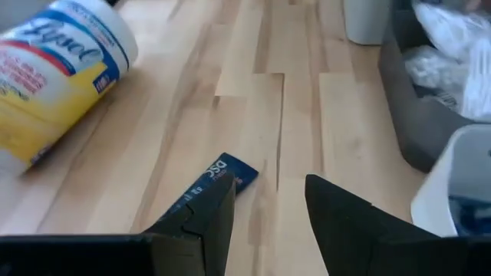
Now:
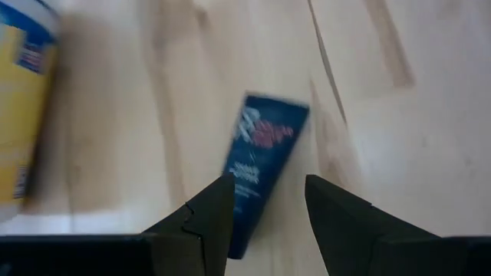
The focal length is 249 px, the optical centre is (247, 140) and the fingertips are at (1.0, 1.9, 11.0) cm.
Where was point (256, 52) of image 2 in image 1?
[240, 132]
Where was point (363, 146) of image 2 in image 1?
[283, 205]
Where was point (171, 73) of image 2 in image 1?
[182, 124]
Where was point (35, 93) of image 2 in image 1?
[89, 102]
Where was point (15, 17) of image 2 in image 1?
[107, 57]
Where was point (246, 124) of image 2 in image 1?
[215, 168]
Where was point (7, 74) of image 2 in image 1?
[84, 85]
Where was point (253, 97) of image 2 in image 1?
[227, 155]
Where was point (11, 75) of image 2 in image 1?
[86, 86]
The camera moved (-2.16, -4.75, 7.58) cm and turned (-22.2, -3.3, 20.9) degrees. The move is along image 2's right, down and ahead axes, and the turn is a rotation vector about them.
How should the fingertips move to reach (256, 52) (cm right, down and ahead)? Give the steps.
In image 1: (240, 132)
Lens distortion: small
Corrected for the turn = (240, 132) rotated by (22.2, 3.3, -20.9) degrees = (233, 32)
Parallax in x = 233 − 256 = -23 px
Pixels from centre = 233 − 247 = -14 px
Depth = (focal length × move right − pixels from centre × move ahead) ÷ parallax = (249 × (-2.16) − (-14) × 7.58) ÷ (-23) = (-537.84 − (-106.12)) ÷ (-23) = -431.72 ÷ (-23) = 18.8 cm
Right of the camera = (x − centre x) × depth ÷ focal length = (256 − 247) × 18.8 ÷ 249 = 0.7 cm
Down from the camera = (y − centre y) × depth ÷ focal length = (52 − 140) × 18.8 ÷ 249 = -6.6 cm
From the fingertips = (right, down, depth) − fingertips = (0.7, -6.6, 18.8) − (1.0, 1.9, 11.0) = (-0.3, -8.5, 7.8) cm
Is that point where the fingertips would close? no
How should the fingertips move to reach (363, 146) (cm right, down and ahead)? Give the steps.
In image 1: (283, 205)
Lens distortion: small
Corrected for the turn = (283, 205) rotated by (22.2, 3.3, -20.9) degrees = (300, 89)
Parallax in x = 300 − 363 = -63 px
Pixels from centre = 300 − 247 = 53 px
Depth = (focal length × move right − pixels from centre × move ahead) ÷ parallax = (249 × (-2.16) − 53 × 7.58) ÷ (-63) = (-537.84 − 401.74) ÷ (-63) = -939.58 ÷ (-63) = 14.9 cm
Right of the camera = (x − centre x) × depth ÷ focal length = (363 − 247) × 14.9 ÷ 249 = 6.9 cm
Down from the camera = (y − centre y) × depth ÷ focal length = (146 − 140) × 14.9 ÷ 249 = 0.4 cm
From the fingertips = (right, down, depth) − fingertips = (6.9, 0.4, 14.9) − (1.0, 1.9, 11.0) = (5.9, -1.5, 3.9) cm
Is that point where the fingertips would close? no
